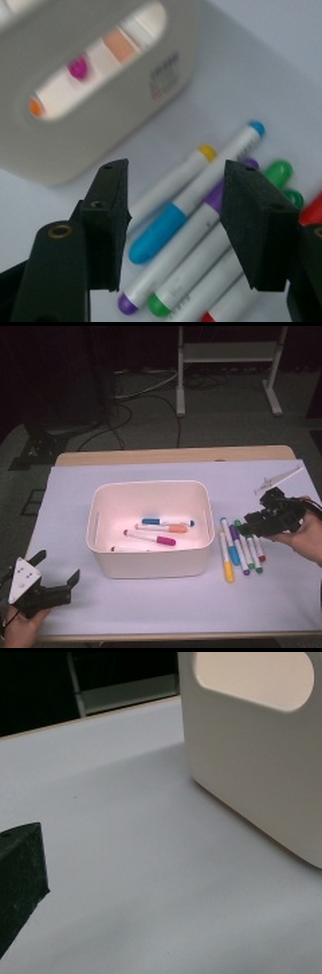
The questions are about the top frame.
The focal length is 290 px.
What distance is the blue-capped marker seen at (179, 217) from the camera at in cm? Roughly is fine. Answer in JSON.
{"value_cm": 20}

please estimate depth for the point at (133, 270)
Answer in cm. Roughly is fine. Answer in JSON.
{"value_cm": 20}

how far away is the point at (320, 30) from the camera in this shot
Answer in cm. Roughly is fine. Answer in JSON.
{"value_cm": 26}

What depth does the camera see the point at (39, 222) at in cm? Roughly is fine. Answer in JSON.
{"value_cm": 22}

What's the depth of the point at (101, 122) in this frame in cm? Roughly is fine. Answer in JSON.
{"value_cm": 19}

